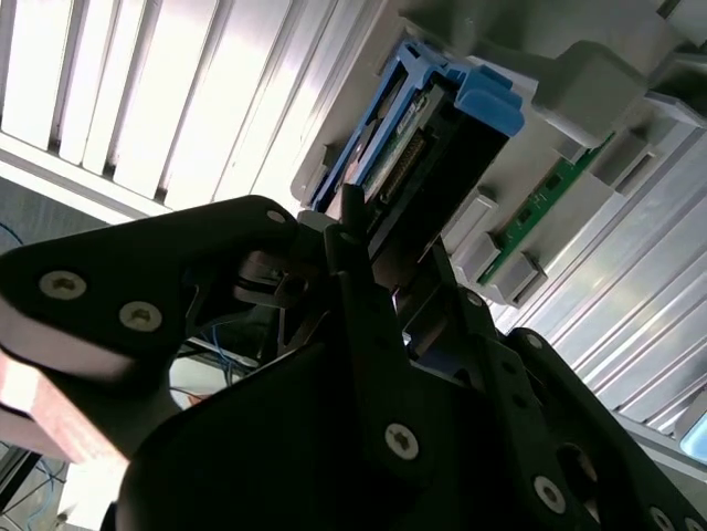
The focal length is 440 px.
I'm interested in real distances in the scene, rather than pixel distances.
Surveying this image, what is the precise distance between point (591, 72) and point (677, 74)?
0.567 ft

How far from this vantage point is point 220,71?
0.287 metres

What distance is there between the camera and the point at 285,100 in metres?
0.296

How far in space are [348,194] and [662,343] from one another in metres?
0.391

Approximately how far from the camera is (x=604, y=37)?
266mm

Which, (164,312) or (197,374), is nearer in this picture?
(164,312)

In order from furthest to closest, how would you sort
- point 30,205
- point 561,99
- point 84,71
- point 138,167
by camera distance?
point 30,205, point 138,167, point 84,71, point 561,99

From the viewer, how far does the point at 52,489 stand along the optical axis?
181.0 centimetres

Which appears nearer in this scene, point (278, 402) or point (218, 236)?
point (278, 402)

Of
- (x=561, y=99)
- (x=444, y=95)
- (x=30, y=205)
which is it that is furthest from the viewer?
(x=30, y=205)

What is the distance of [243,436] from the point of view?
64mm

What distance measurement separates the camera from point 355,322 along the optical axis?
85 millimetres

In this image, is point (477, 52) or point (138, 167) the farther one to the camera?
point (138, 167)

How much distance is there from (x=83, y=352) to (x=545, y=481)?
7.5 centimetres

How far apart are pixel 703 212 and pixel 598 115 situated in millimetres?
252

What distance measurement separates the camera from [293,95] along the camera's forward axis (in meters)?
0.294

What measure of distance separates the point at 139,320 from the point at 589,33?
1.002 feet

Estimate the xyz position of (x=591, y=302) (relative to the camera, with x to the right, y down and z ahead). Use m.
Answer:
(0.206, 0.034, 0.375)

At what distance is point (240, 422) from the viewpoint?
65 mm

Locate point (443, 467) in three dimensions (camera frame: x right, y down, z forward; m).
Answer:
(0.015, 0.033, 0.071)

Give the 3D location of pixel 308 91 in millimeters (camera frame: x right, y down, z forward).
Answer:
(-29, -115, 293)

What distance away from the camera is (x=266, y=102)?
0.975 feet

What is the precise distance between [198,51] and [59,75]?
98mm
